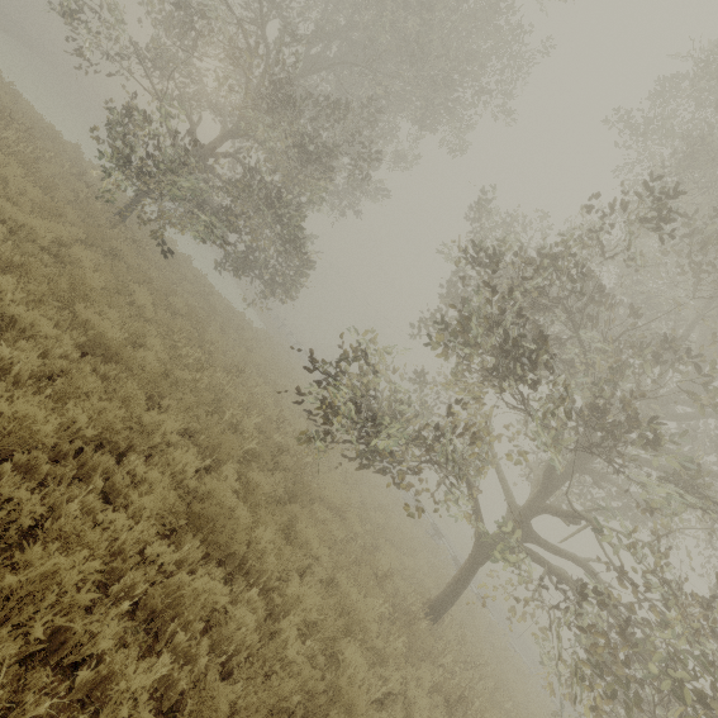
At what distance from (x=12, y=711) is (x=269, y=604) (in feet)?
10.5

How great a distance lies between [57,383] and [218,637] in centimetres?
347

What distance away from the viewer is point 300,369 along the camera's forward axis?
2835cm

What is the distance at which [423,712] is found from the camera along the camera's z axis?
651 cm

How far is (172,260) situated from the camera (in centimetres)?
1655

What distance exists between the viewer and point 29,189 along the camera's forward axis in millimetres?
8584

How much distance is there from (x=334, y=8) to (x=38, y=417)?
17452 mm

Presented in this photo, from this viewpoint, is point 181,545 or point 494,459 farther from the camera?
point 494,459

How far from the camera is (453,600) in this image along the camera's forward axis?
10.3 m

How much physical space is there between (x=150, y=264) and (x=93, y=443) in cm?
1004

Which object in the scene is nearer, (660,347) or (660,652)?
(660,652)

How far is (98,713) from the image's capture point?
3.13 m

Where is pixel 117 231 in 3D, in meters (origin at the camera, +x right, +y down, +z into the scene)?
(-7.32, -3.88, 12.21)

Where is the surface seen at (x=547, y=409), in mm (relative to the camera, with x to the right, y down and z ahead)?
(2706, 720, 5811)

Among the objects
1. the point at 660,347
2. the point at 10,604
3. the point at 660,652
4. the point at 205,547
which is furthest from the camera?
the point at 660,347

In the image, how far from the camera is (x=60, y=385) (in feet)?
15.4

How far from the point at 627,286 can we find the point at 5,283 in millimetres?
13917

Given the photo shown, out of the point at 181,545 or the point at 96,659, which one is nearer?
the point at 96,659

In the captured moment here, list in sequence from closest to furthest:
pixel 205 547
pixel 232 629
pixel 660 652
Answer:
pixel 232 629 → pixel 205 547 → pixel 660 652
